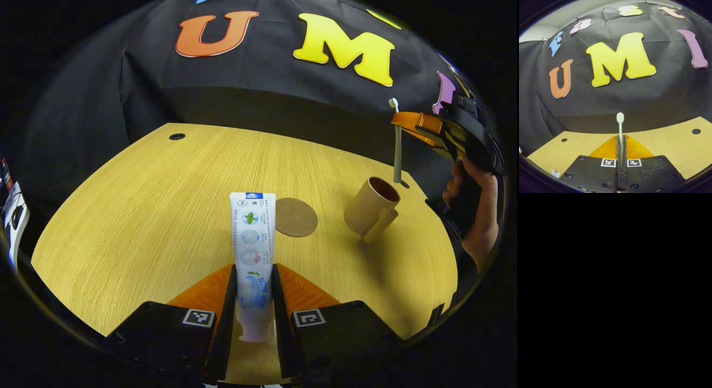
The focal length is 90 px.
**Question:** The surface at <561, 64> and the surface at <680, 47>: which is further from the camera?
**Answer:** the surface at <561, 64>

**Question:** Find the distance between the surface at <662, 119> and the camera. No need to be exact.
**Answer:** approximately 41 centimetres

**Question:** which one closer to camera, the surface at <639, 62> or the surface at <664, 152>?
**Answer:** the surface at <664, 152>

